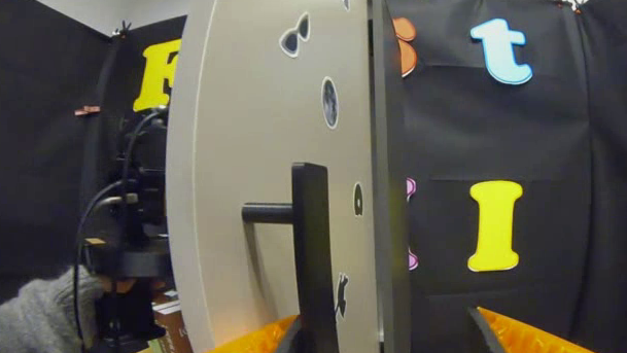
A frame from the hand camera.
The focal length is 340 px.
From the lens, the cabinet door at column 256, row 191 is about 6 in away.
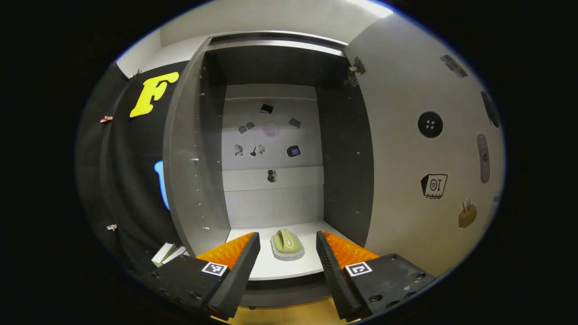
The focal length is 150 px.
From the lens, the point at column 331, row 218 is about 12 in away.
